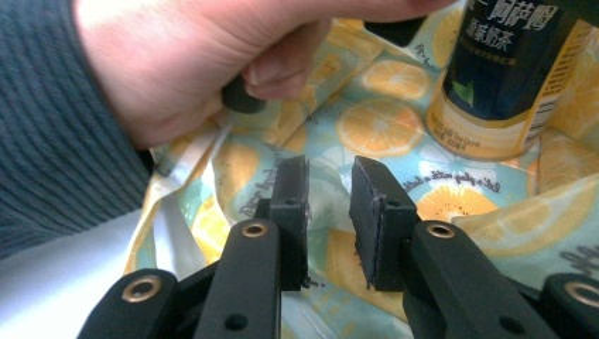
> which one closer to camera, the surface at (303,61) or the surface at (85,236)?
the surface at (303,61)
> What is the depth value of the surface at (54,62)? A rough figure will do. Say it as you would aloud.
eleven centimetres
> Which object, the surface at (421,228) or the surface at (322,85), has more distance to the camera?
the surface at (322,85)
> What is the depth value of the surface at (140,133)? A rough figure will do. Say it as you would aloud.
thirteen centimetres
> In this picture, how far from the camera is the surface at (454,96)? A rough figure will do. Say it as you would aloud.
sixteen centimetres
